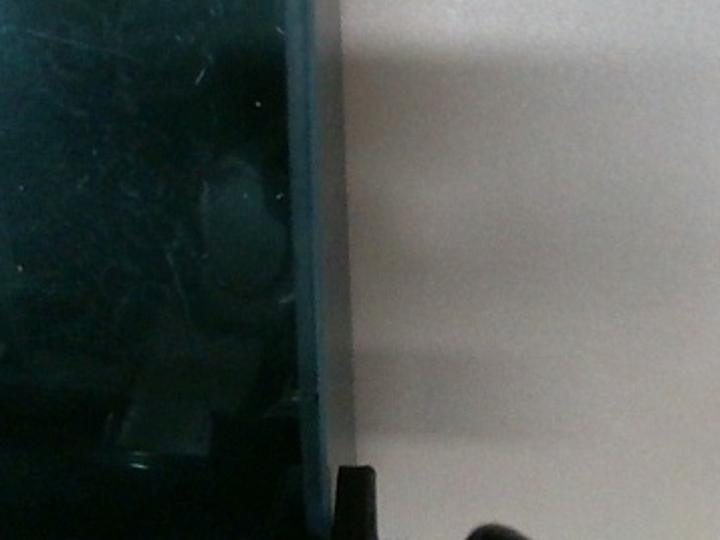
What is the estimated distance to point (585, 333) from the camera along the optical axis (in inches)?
8.76

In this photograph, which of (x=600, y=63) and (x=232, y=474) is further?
(x=232, y=474)

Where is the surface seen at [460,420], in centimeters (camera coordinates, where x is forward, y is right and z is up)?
(23.4, 3.0, -4.4)

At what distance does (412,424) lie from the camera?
0.24 metres

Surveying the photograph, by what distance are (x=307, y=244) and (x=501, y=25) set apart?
111 mm

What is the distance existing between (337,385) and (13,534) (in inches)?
6.30

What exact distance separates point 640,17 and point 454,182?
0.06 m

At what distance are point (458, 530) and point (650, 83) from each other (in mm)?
146

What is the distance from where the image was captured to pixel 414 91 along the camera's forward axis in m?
0.20

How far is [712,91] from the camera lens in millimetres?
198

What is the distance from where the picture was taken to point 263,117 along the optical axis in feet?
0.68

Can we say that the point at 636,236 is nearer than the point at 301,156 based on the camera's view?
No

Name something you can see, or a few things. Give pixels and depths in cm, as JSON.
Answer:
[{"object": "box", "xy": [11, 242], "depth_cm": 22.4}]

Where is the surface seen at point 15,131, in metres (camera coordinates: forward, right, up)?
(0.214, -0.095, 0.038)

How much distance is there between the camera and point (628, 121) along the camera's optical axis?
20.2 centimetres

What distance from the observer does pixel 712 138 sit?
0.20 m

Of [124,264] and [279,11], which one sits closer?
[279,11]

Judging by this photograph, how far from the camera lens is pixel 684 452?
0.23 m
